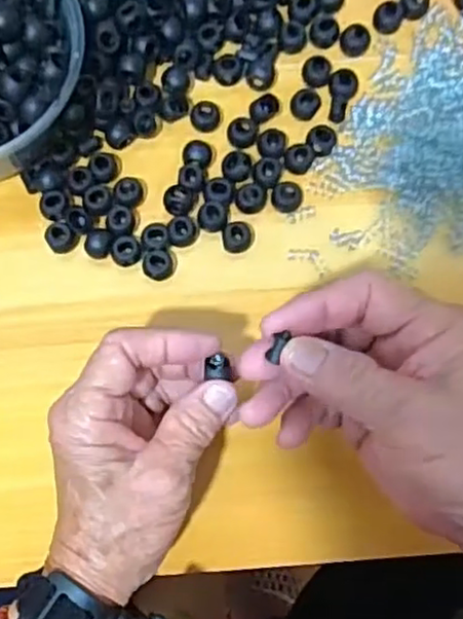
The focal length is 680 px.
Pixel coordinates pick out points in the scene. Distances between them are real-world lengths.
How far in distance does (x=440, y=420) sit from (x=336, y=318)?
0.06 meters

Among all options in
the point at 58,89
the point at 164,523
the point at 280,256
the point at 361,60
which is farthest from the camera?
the point at 361,60

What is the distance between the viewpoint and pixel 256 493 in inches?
14.87

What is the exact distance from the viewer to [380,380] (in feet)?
0.95

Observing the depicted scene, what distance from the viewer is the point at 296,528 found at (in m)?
0.38

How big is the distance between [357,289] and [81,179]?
189 mm

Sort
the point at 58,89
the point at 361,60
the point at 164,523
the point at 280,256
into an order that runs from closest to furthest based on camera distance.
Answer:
the point at 164,523 < the point at 58,89 < the point at 280,256 < the point at 361,60

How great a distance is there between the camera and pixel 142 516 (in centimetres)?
29.7

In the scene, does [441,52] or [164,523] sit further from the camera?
[441,52]

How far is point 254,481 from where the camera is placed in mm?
379

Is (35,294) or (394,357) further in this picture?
(35,294)

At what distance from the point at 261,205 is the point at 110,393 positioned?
0.16 m

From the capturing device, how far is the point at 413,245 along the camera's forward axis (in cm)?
42.6

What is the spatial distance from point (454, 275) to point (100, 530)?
0.26 metres

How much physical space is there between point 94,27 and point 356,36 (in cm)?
15.9

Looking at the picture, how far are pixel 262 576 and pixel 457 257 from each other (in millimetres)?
505

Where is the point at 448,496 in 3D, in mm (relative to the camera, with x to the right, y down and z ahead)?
(88, 78, 286)

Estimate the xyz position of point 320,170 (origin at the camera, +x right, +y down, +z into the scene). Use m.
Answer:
(0.051, -0.079, 0.436)

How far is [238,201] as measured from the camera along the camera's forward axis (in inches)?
16.52

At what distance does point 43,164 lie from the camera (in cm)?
41.9

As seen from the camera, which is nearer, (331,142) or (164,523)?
(164,523)

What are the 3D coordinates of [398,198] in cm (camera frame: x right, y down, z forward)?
(9.6, -6.1, 43.2)

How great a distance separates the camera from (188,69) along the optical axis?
1.450 feet
